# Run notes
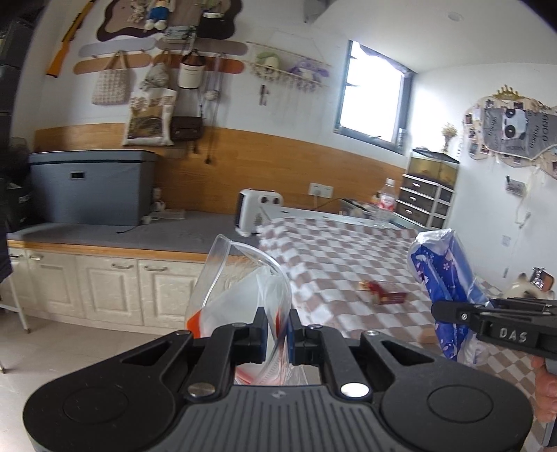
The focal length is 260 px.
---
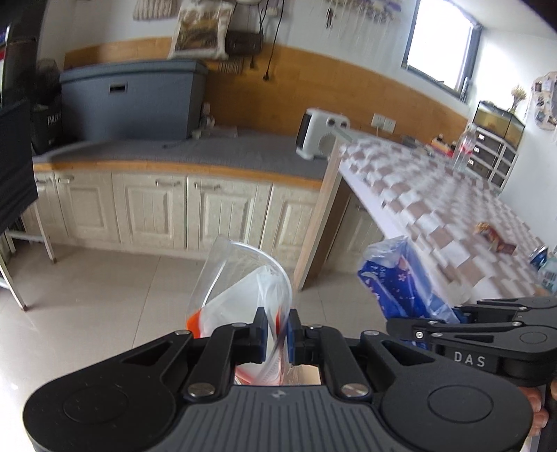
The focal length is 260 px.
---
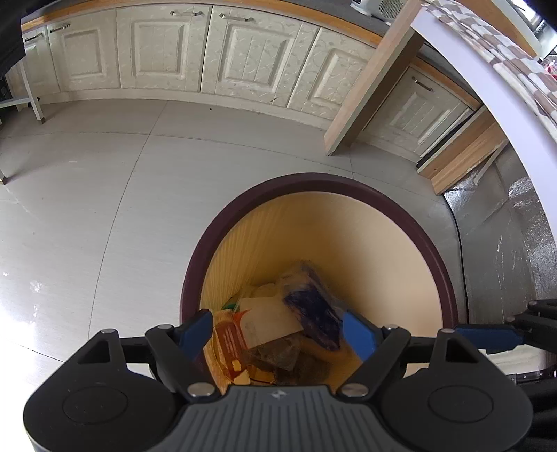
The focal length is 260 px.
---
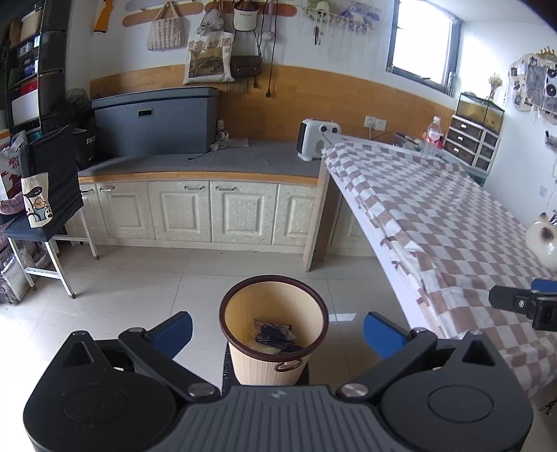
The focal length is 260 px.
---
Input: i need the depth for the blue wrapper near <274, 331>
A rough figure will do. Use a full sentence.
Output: The blue wrapper near <274, 331> has a depth from the camera of 71 centimetres.
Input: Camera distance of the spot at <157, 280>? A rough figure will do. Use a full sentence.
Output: Seen from the camera, the spot at <157, 280> lies at a depth of 128 centimetres.
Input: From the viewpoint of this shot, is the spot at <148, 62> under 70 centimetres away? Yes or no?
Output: no
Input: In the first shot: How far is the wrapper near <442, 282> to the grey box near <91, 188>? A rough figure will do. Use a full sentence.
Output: The actual distance between the wrapper near <442, 282> and the grey box near <91, 188> is close to 141 centimetres.
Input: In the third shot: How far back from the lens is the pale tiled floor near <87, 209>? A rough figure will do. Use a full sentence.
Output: Seen from the camera, the pale tiled floor near <87, 209> lies at a depth of 63 centimetres.
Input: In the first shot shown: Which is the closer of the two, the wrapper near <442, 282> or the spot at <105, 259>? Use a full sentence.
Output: Comparing the wrapper near <442, 282> with the spot at <105, 259>, the nearer to the camera is the wrapper near <442, 282>.
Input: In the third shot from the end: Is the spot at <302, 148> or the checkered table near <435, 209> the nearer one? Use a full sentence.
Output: Looking at the spot at <302, 148> and the checkered table near <435, 209>, the camera sits closer to the checkered table near <435, 209>.
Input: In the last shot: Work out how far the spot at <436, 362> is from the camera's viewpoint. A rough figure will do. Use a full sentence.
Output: The spot at <436, 362> is at a depth of 8 centimetres.
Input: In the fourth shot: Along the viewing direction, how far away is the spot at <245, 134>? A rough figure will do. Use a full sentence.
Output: The image puts the spot at <245, 134> at a depth of 162 centimetres.
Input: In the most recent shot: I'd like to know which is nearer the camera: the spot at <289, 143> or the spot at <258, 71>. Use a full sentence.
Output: Checking the spot at <289, 143> against the spot at <258, 71>, the one with less depth is the spot at <258, 71>.
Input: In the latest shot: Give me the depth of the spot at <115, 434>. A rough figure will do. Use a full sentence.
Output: Looking through the camera, the spot at <115, 434> is about 4 centimetres away.
